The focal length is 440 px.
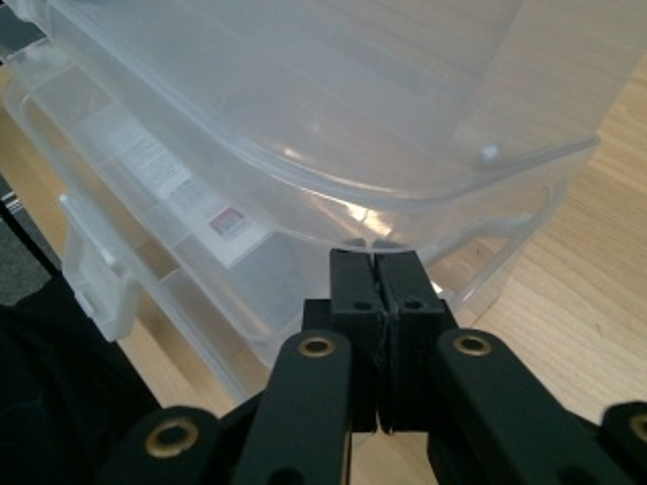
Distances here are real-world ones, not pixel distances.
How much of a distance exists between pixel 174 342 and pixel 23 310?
0.173 metres

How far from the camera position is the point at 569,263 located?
0.288m

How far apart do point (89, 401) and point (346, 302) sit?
27.5cm

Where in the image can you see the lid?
(308, 112)

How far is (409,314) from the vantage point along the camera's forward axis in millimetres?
78

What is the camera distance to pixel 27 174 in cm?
39.8

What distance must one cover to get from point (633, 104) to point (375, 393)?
0.403m

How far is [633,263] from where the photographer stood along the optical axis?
0.926 ft

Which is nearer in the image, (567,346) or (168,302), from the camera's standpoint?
(168,302)

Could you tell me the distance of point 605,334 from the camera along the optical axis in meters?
0.260

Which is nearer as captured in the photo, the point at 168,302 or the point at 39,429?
the point at 168,302

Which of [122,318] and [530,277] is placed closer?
[122,318]

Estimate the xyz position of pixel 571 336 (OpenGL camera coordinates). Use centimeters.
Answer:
(15.0, -5.7, -26.2)

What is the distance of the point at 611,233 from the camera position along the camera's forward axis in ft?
0.973

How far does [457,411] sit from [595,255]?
28.1 centimetres

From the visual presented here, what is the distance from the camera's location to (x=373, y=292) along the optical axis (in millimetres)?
87

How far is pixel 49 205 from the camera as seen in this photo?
0.373 meters

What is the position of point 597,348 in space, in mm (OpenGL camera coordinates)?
(163, -63, -256)
